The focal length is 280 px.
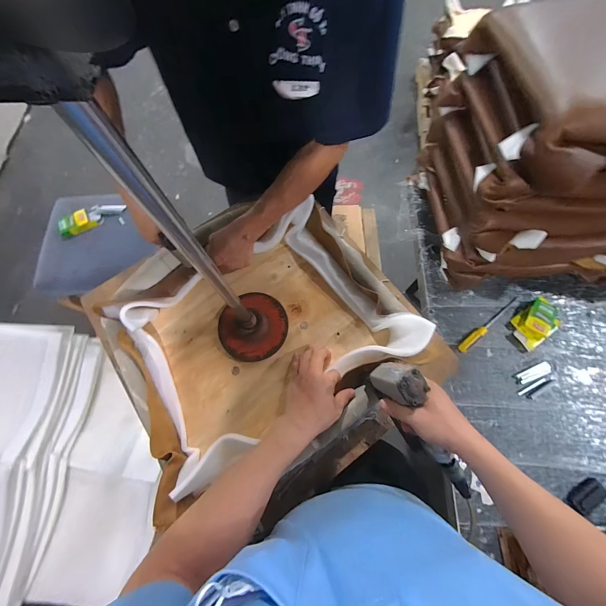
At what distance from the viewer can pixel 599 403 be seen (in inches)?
32.98

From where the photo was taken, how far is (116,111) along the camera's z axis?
480 millimetres

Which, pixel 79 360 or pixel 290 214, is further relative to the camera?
pixel 79 360

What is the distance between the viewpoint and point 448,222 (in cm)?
86.9

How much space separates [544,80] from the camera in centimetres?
50.7

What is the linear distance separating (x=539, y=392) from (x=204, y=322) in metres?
1.003

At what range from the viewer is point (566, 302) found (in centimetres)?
94.9

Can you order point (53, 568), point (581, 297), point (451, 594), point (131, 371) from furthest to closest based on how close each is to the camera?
point (53, 568)
point (581, 297)
point (131, 371)
point (451, 594)

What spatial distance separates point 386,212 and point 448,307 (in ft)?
5.006

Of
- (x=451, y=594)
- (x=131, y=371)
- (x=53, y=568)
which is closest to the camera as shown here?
(x=451, y=594)

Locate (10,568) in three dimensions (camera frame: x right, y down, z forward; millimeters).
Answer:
(-1126, 1024, 1064)

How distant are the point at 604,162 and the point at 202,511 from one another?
82.1 cm

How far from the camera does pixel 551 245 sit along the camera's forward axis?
0.821 metres

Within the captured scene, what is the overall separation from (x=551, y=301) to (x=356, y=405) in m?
0.884

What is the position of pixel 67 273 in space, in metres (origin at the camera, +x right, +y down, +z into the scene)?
(-0.965, -0.122, 1.130)

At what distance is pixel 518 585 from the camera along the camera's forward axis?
21.9cm

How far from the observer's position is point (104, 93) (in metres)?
0.453

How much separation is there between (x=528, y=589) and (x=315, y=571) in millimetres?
169

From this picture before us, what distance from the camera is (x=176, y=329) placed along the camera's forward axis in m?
0.598

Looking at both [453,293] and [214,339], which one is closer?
[214,339]

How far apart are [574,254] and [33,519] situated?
2.202 metres

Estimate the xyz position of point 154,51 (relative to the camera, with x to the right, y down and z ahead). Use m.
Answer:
(-0.260, -0.441, 0.483)

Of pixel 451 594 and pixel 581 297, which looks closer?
pixel 451 594
